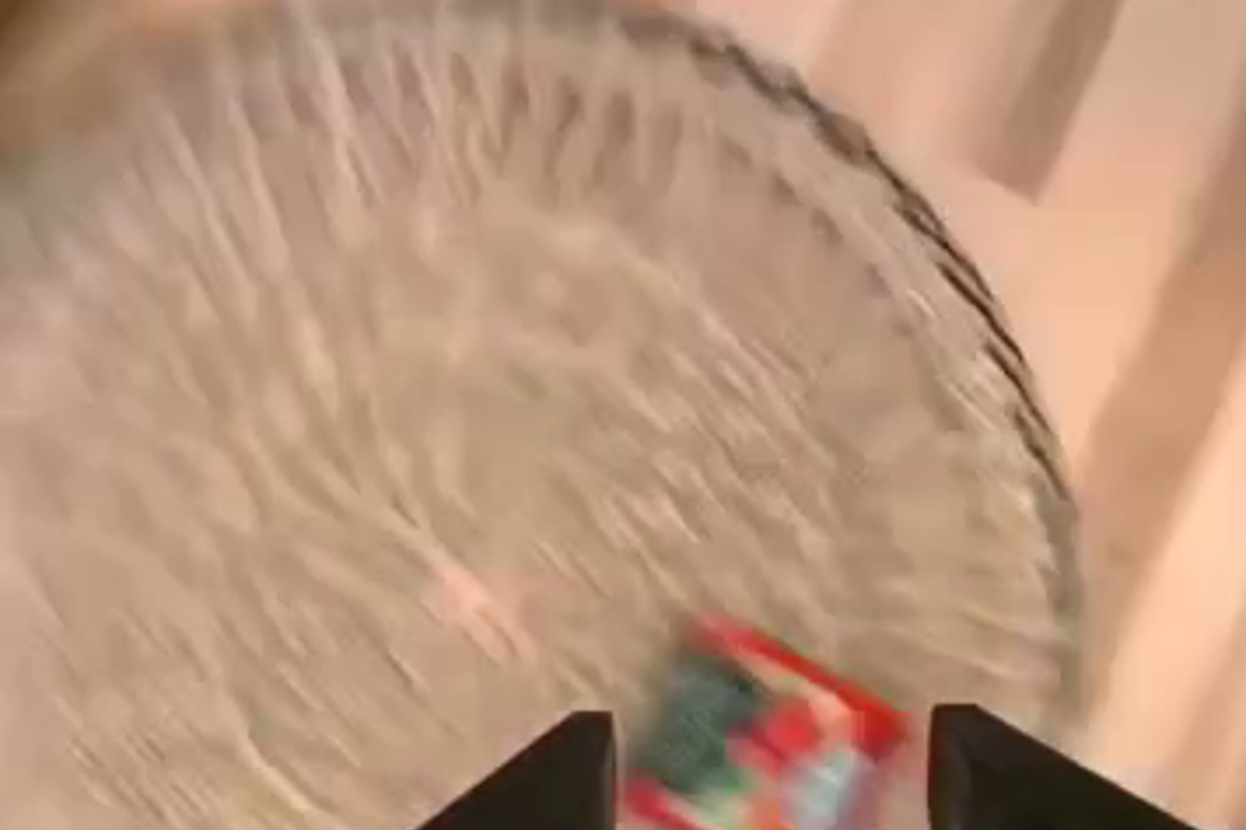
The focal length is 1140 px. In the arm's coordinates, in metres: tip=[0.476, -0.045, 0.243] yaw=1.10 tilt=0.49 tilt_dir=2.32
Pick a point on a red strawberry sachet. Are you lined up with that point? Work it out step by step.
Red strawberry sachet: pixel (757, 765)
Going straight down, the gripper lands at: (568, 719)
Gap right in the image ~ 0.058 m
Gap up in the image ~ -0.014 m
Image right, in the arm's axes = (cos(yaw), sin(yaw)) = (cos(1.10), sin(1.10)) = (0.454, 0.891)
Image up, in the arm's axes = (-sin(yaw), cos(yaw)) = (-0.891, 0.454)
Move = gap right * image right + gap up * image up = 0.058 * (0.454, 0.891) + (-0.014) * (-0.891, 0.454) = (0.039, 0.045) m
Goal = tip + move = (0.476, -0.045) + (0.039, 0.045) = (0.515, 0.000) m
Length of the move = sqrt(0.039**2 + 0.045**2) = 0.060 m
Lined up (within 0.02 m)? 0.060 >= 0.02, so no
